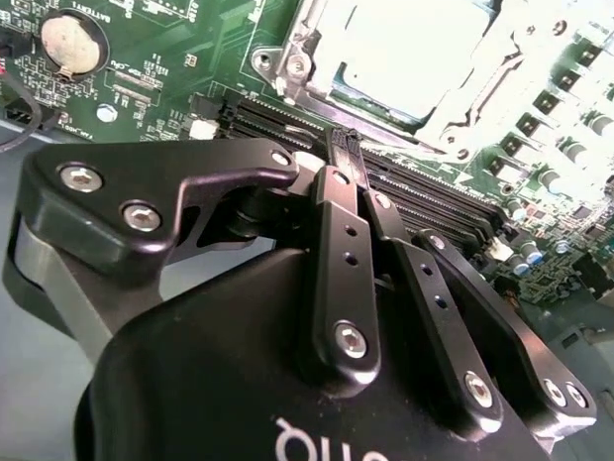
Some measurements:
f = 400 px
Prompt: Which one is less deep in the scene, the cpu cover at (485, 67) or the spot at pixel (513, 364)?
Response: The spot at pixel (513, 364)

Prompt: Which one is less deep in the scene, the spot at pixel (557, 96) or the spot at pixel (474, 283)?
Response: The spot at pixel (474, 283)

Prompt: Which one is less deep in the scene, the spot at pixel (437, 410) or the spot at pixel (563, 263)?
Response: The spot at pixel (437, 410)

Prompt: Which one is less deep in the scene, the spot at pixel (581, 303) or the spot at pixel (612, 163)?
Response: The spot at pixel (612, 163)

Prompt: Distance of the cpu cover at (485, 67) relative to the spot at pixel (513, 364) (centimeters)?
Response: Roughly 10.7cm

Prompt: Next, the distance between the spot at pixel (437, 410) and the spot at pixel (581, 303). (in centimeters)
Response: Roughly 19.7cm

